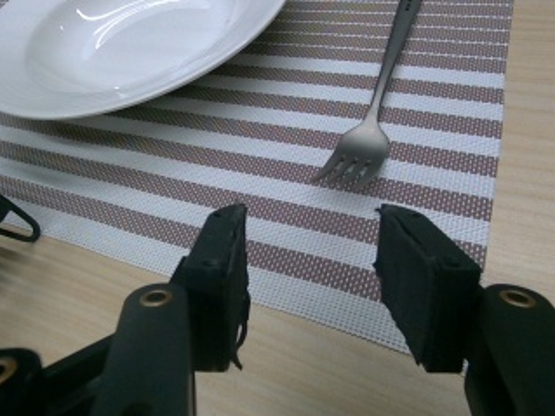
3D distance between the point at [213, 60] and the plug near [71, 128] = not in the image
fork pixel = [373, 131]
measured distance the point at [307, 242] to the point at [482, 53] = 14.7 cm
